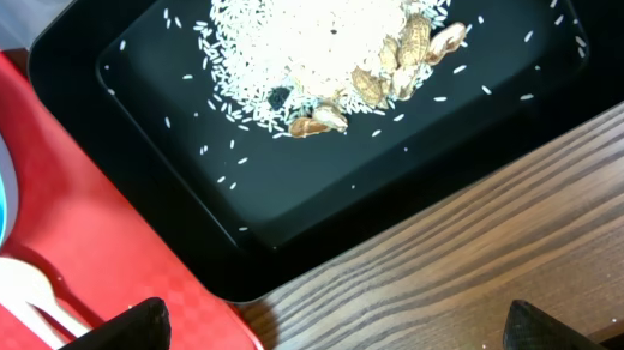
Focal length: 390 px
1. How far are the wooden table at [532, 236] and pixel [15, 11] from each other?
13.4 in.
2. At what distance from the camera does the black tray at [136, 68] appear?
9.6 in.
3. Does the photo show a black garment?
No.
4. please estimate depth for pixel [3, 53]
10.0 in.
5. Can you tell how far pixel [168, 201] is from the camera?
9.9 in.
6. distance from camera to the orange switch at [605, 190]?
I can't spot any orange switch.
